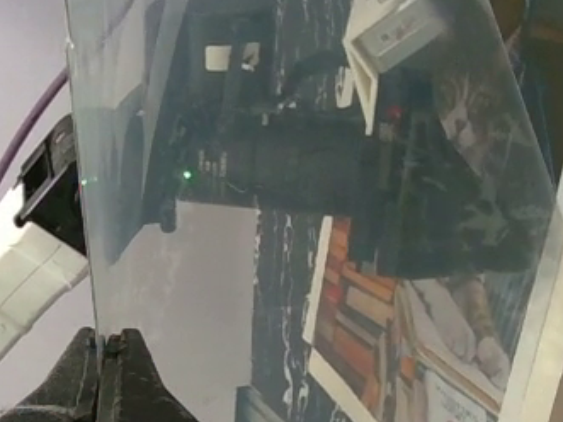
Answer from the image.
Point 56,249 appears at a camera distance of 41 centimetres.
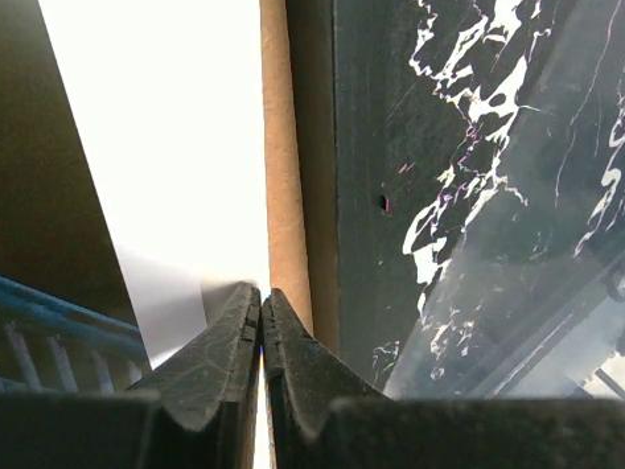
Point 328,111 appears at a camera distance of 11 centimetres.
